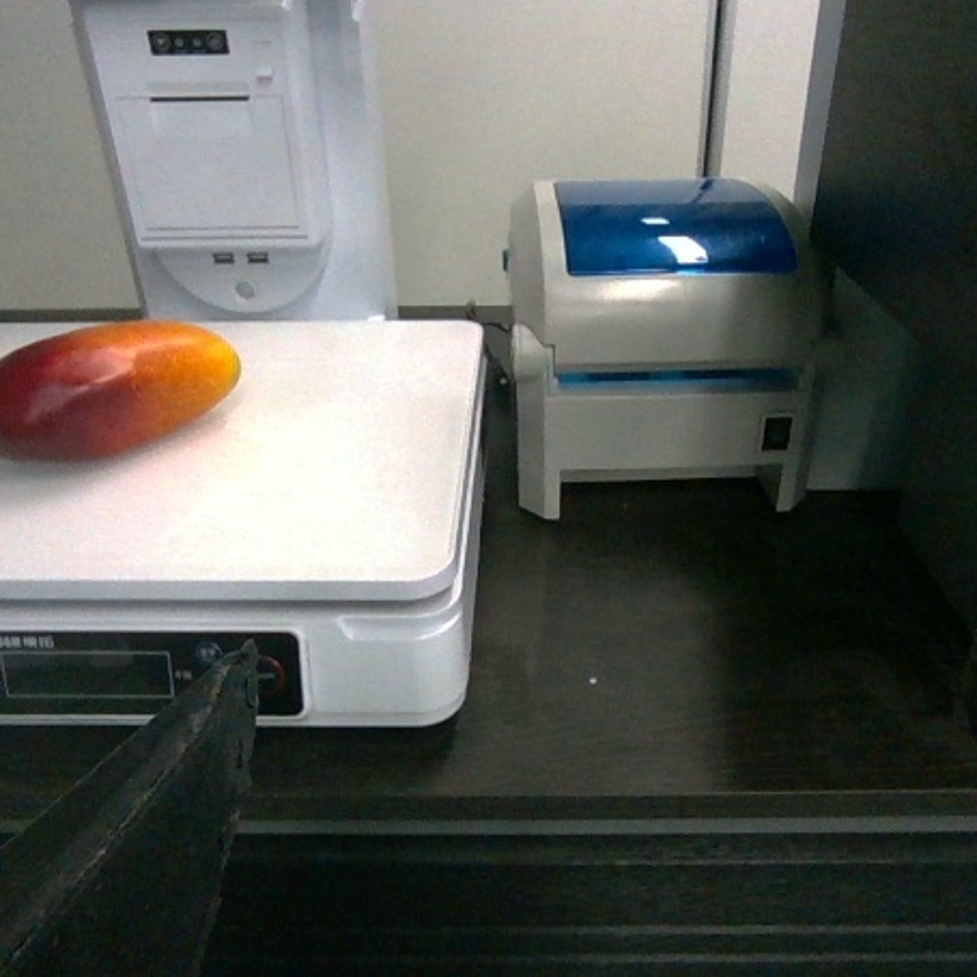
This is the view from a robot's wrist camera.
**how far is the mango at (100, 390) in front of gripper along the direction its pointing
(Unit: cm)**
26.9 centimetres or so.

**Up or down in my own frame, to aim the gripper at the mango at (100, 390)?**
Move down.

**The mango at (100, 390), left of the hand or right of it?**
Left.

